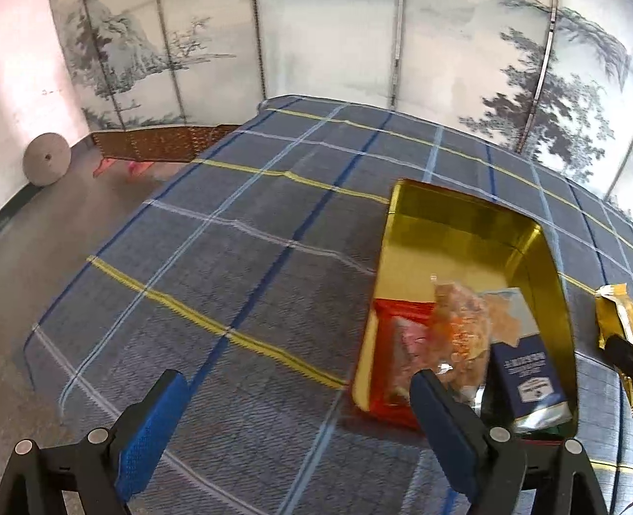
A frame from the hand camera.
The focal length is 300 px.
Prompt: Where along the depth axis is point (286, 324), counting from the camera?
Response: Somewhere near 23.1 centimeters.

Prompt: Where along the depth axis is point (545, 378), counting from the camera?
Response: Somewhere near 15.1 centimeters.

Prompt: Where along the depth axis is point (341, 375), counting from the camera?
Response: Somewhere near 20.4 centimeters.

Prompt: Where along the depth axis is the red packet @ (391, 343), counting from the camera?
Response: Somewhere near 17.7 centimeters.

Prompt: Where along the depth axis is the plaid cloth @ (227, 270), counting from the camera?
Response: Somewhere near 26.9 centimeters.

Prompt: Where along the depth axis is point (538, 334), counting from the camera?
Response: Somewhere near 17.9 centimeters.

